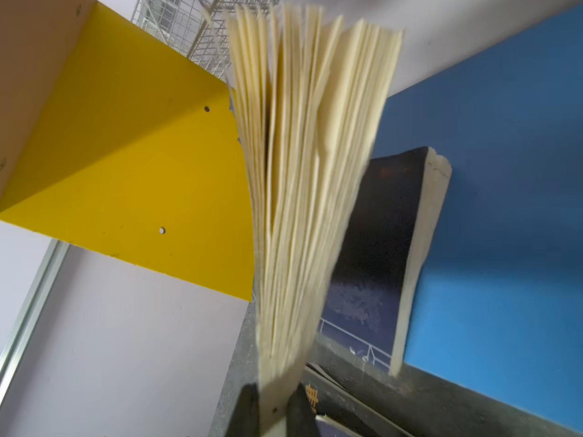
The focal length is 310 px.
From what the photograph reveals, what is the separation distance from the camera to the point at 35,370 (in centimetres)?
50.9

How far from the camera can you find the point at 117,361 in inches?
22.65

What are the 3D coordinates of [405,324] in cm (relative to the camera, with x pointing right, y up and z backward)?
(6.7, -5.9, -19.0)

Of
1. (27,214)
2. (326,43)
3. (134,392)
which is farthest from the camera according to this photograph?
(134,392)

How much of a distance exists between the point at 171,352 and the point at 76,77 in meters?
0.53

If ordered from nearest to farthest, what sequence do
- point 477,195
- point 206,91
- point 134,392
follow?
point 477,195 < point 206,91 < point 134,392

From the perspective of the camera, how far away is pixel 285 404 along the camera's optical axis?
8.3 cm

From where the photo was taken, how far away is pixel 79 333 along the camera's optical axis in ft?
1.78

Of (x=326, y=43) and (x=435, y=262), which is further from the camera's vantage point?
(x=435, y=262)

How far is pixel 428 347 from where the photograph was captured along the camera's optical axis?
0.18 meters

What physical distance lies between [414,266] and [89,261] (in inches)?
22.78

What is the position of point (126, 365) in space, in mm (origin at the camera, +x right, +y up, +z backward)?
(-323, -269, -584)

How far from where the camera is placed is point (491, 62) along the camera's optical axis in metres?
0.22

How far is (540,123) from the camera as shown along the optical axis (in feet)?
0.58

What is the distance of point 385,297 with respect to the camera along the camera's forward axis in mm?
199

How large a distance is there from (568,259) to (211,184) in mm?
272

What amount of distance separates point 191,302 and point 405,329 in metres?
0.55

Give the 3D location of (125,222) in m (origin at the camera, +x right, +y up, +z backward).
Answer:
(-0.152, -0.004, -0.274)

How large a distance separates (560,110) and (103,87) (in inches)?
12.96

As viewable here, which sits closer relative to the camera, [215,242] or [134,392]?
[215,242]

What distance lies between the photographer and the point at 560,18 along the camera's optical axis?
0.19 m

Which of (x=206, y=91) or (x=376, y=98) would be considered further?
(x=206, y=91)

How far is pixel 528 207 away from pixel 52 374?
702mm
